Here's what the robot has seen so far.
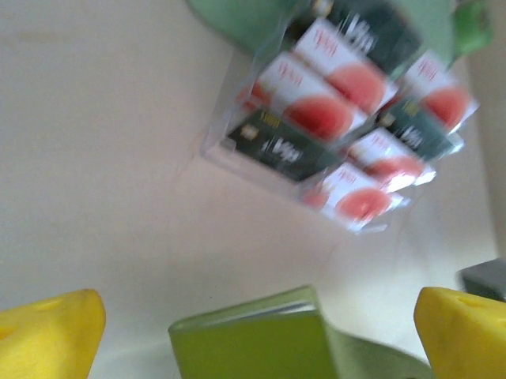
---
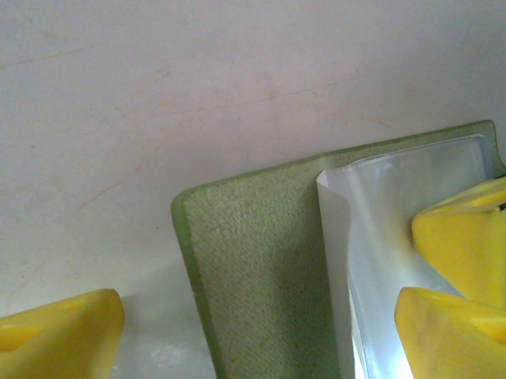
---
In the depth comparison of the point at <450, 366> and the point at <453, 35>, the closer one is the point at <450, 366>.
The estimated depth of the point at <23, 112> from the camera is 9.7 centimetres.
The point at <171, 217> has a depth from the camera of 10.8 centimetres.
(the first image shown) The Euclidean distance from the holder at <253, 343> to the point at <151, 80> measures 18.2 centimetres.
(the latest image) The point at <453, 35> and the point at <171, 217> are 13.7 centimetres apart.
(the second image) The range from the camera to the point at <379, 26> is 12.2 centimetres.
